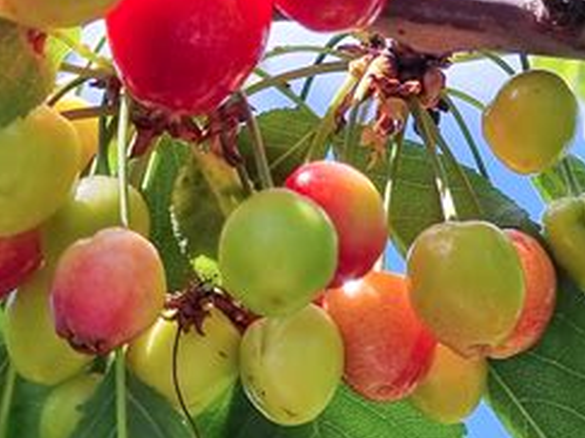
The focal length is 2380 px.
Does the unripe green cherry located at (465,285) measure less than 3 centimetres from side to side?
yes
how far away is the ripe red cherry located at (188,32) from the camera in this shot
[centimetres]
The depth is 29.0 centimetres.
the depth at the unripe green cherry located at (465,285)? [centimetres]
It's roughly 32.5 centimetres from the lens.
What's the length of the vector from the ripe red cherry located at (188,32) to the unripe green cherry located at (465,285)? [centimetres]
5.8 centimetres or so.
